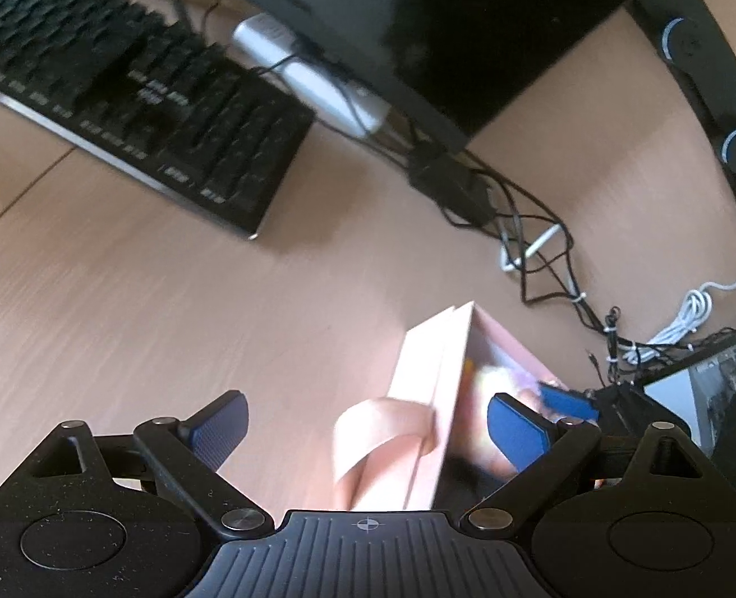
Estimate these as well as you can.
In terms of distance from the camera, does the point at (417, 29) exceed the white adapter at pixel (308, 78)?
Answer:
Nope.
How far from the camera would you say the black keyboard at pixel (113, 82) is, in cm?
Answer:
21.5 cm.
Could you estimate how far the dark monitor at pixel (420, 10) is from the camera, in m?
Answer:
0.250 m.
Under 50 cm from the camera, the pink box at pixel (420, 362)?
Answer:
Yep.
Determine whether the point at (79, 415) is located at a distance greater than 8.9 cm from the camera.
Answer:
Yep.
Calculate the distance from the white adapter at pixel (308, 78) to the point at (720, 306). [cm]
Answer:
67.5 cm.
